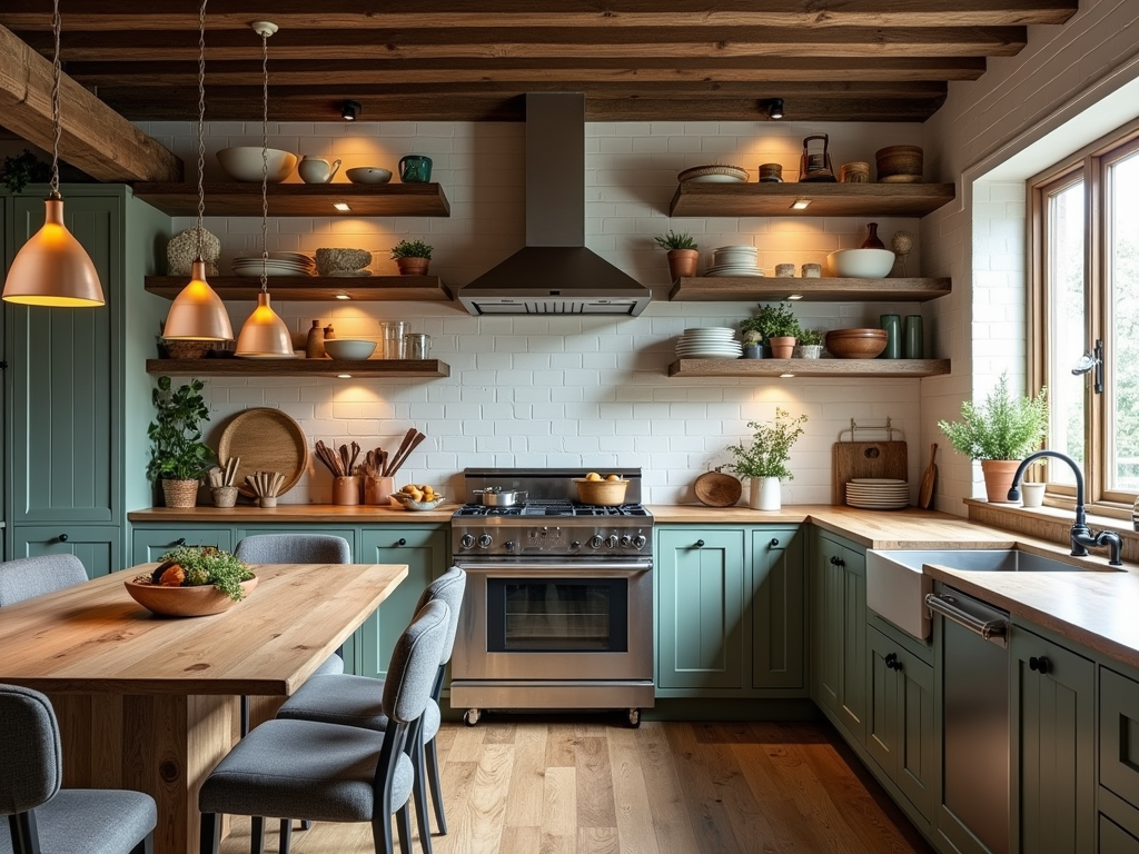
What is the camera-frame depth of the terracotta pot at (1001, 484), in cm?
342.8
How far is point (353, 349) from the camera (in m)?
4.11
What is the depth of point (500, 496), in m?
4.06
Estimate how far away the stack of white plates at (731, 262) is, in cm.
408.2
